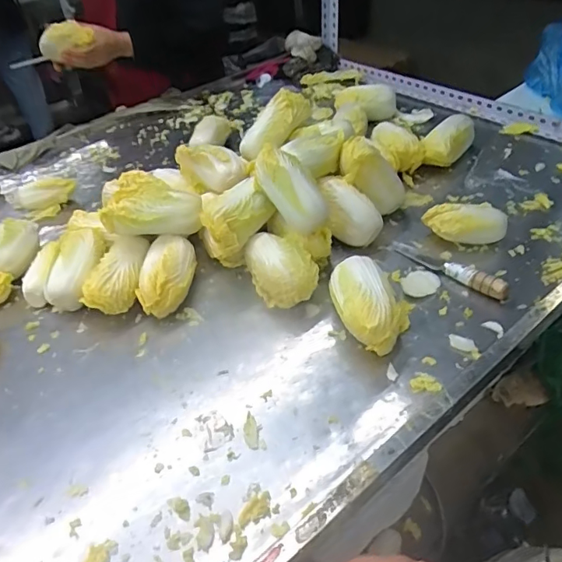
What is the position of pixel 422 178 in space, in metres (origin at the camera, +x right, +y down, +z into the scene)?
(0.263, -0.191, 0.919)

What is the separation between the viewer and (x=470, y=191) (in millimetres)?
878

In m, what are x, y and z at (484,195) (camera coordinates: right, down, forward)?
(0.357, -0.150, 0.866)

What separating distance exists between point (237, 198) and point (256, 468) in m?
0.39

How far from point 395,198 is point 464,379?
0.34 meters

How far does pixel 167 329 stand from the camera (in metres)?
0.70

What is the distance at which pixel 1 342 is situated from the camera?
712mm

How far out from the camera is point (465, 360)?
23.46 inches

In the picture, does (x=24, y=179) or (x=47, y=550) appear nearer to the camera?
(x=47, y=550)

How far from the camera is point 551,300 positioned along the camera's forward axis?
62.7 cm

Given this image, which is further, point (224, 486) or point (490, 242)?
point (490, 242)

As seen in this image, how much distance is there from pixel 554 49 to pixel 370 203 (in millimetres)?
677

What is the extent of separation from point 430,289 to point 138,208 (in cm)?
44.2

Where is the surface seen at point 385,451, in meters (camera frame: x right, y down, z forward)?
(0.105, 0.172, 0.497)

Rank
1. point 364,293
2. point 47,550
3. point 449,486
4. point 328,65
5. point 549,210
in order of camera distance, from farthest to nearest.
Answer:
point 328,65
point 449,486
point 549,210
point 364,293
point 47,550

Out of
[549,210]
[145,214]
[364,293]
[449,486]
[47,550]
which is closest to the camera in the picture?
[47,550]

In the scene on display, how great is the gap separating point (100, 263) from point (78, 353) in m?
0.13

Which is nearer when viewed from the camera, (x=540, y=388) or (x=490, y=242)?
(x=490, y=242)

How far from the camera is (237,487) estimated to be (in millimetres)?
511

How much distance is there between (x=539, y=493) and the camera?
121.1cm

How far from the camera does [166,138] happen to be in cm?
116.2

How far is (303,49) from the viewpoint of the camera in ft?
4.57

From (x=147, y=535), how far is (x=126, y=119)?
102.8 cm
